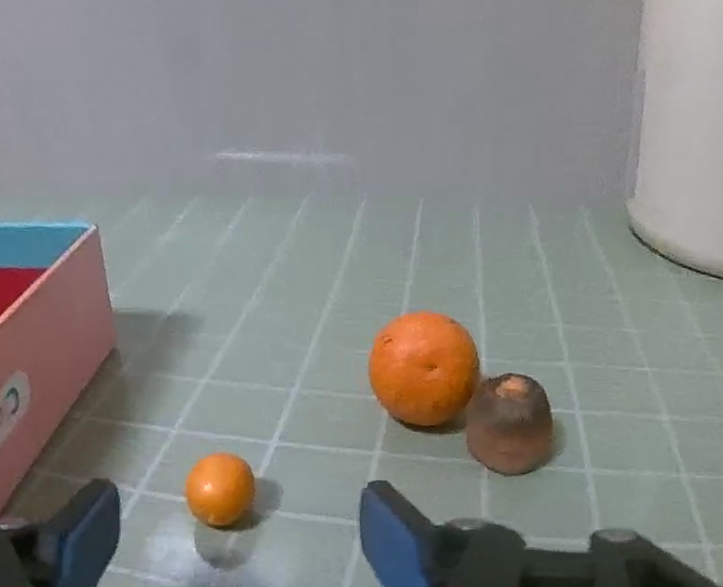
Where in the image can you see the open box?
(4,435)

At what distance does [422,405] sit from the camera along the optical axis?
22.9cm

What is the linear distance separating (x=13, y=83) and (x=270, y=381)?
0.425 meters

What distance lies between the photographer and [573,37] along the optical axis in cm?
43.8

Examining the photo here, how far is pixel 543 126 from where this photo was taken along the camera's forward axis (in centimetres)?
46.8

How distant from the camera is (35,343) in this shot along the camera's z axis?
0.212 meters

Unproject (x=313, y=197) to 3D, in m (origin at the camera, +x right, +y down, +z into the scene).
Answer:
(-0.032, -0.067, 0.471)

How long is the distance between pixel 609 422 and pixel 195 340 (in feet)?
0.593

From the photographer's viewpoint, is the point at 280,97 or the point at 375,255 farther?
the point at 280,97

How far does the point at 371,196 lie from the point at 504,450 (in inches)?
11.26

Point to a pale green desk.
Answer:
(668,444)

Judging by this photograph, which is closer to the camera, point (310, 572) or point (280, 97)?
point (310, 572)

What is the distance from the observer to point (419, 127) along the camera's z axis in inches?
19.09

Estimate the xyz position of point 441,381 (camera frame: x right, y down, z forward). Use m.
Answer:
(0.027, 0.029, 0.226)

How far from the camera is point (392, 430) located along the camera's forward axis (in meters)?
0.242

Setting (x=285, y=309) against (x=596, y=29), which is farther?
(x=596, y=29)

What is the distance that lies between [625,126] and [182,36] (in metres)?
0.334

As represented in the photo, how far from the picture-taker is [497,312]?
32.3 centimetres

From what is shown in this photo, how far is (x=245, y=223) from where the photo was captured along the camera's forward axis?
430 millimetres
